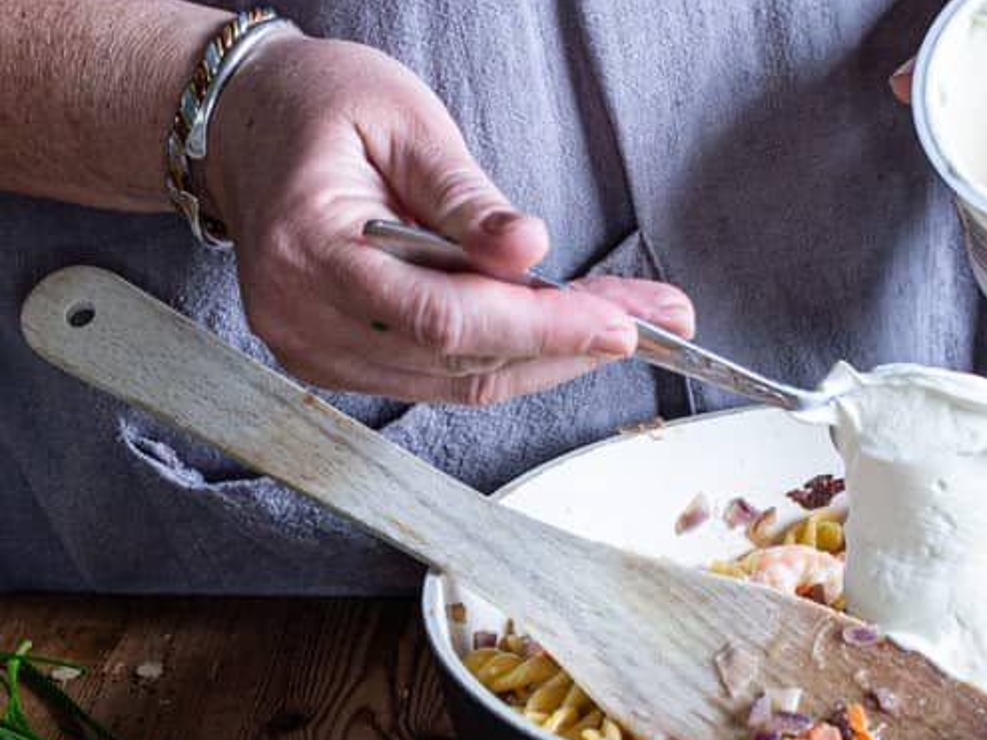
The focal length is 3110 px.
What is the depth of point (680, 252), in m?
0.89
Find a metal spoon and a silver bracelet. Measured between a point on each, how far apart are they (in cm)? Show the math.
Metal spoon: pixel (647, 334), depth ≈ 76.3 cm
Silver bracelet: pixel (200, 114), depth ≈ 80.5 cm
Offset in the image plane ≈ 13.0 cm
Depth offset = 80.5 - 76.3 = 4.2 cm
Straight-line distance = √(offset in the image plane² + depth offset²) = √(13.0² + 4.2²) = 13.7 cm
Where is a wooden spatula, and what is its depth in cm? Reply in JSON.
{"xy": [533, 563], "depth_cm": 80.6}
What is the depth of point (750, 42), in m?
0.88
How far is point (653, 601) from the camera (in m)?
0.80
